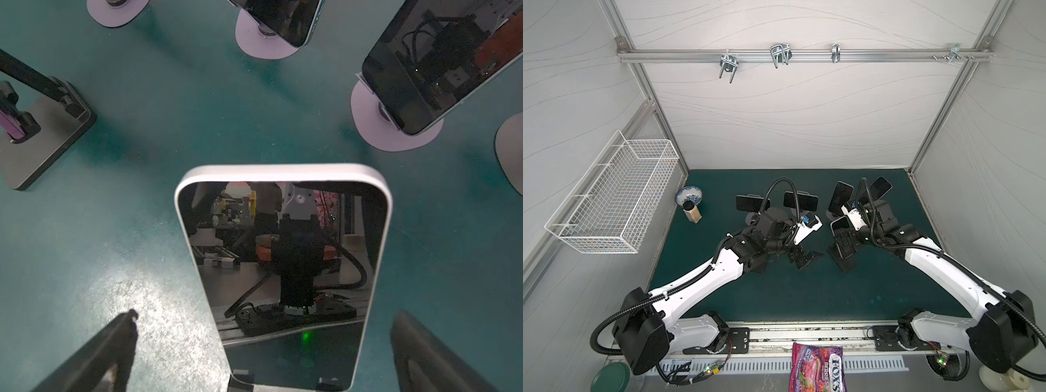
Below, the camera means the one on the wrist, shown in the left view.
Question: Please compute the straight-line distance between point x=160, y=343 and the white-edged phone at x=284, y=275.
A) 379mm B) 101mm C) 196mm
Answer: C

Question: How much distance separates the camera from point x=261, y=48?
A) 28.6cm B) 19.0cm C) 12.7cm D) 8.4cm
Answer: A

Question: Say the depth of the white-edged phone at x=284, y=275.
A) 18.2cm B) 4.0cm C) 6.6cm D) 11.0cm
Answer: D

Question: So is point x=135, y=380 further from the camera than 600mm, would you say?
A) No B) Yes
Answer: A

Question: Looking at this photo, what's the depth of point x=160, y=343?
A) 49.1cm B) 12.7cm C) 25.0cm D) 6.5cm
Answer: C

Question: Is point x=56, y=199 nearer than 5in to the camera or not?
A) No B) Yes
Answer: A

